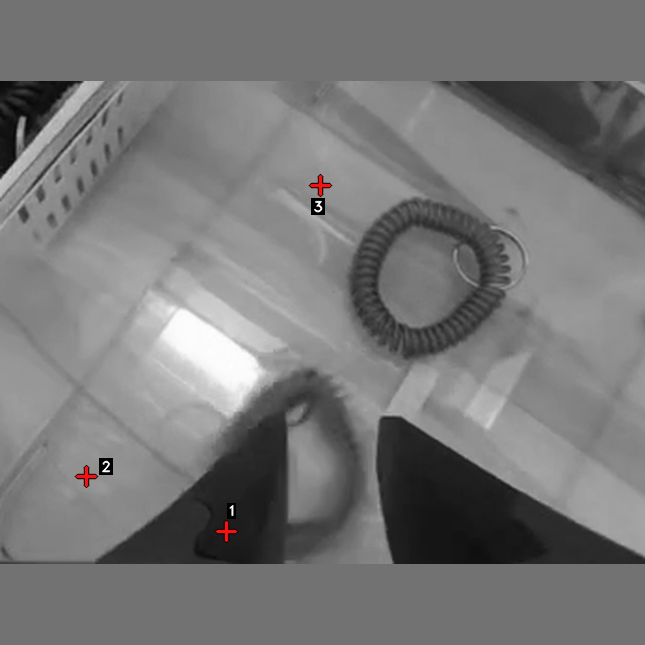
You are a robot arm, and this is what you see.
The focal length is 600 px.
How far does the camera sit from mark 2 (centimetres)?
17.3
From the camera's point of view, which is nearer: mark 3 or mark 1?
mark 1
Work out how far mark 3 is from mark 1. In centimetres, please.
16.2
